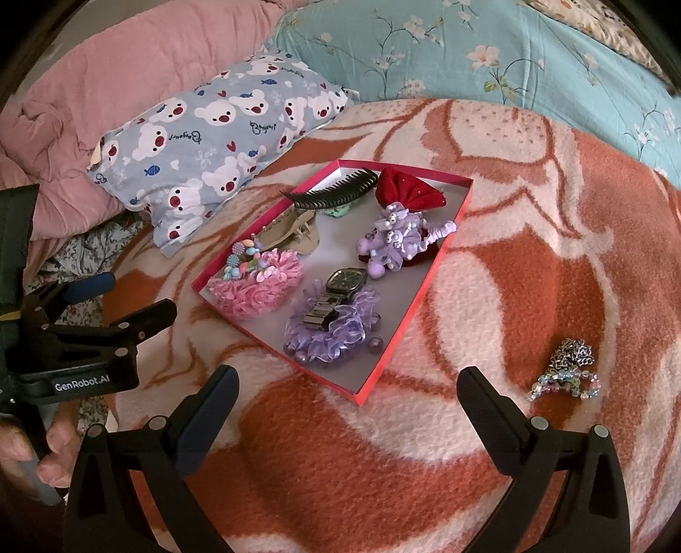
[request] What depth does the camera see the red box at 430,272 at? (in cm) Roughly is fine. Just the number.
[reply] 20
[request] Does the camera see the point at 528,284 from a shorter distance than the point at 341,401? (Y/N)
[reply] N.
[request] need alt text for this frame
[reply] A shallow tray of hair accessories and a watch sits on a patterned blanket, with gripper jaws in the foreground.
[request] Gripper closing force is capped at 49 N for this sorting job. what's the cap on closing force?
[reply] Closing force is capped at 49 N.
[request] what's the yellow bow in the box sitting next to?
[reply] The bow is dark red, not yellow, and it's next to the lilac beaded hair piece.
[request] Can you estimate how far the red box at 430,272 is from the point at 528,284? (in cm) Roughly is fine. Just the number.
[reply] 11
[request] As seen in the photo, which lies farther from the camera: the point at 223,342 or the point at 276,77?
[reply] point at 276,77
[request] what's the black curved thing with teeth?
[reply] a hair claw or comb clip
